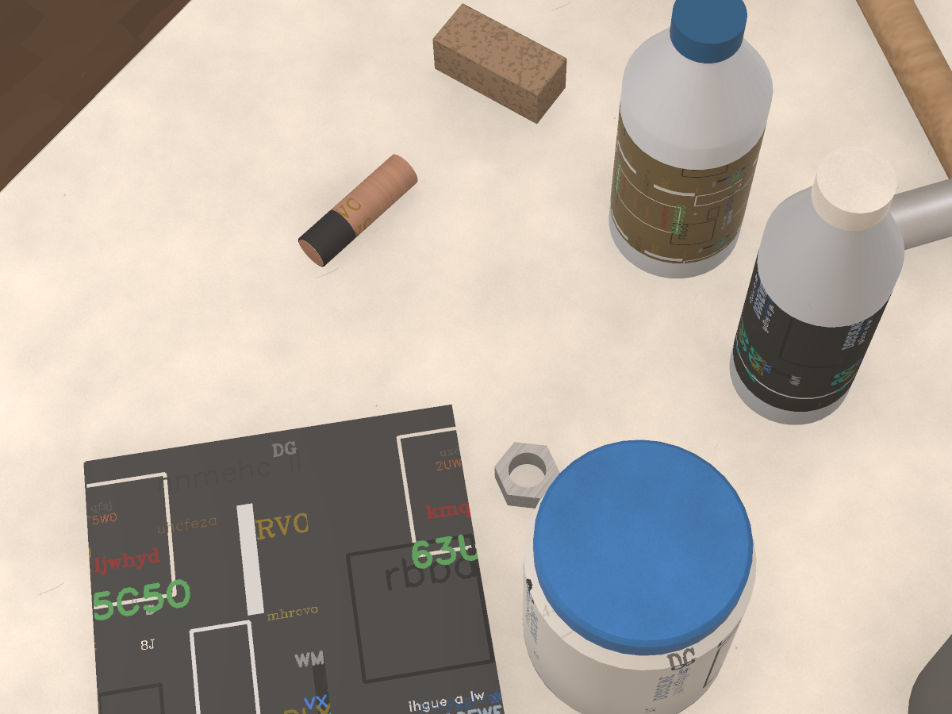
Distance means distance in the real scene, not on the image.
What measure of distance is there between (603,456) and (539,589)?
2.21 inches

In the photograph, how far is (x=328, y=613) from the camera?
0.705 metres

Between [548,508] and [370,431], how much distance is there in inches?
5.73

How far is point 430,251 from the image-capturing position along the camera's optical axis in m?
0.799

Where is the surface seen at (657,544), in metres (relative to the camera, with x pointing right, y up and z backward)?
(0.068, -0.070, -0.613)

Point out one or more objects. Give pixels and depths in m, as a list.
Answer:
- box [500, 63]: 0.815 m

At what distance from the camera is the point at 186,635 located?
702mm

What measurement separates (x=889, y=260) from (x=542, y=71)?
9.25 inches

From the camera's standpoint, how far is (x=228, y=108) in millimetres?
839

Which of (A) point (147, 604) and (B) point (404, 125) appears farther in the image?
(B) point (404, 125)

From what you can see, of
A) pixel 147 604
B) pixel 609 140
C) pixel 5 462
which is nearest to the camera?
pixel 147 604

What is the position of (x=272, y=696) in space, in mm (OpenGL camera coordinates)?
(-86, -143, -690)

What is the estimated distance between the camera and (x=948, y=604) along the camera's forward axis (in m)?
0.716

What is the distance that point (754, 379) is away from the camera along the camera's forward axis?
73.4 centimetres

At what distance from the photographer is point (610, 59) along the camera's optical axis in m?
0.847

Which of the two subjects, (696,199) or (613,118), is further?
(613,118)

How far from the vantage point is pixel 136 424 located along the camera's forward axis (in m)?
0.762

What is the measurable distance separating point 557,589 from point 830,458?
197 millimetres
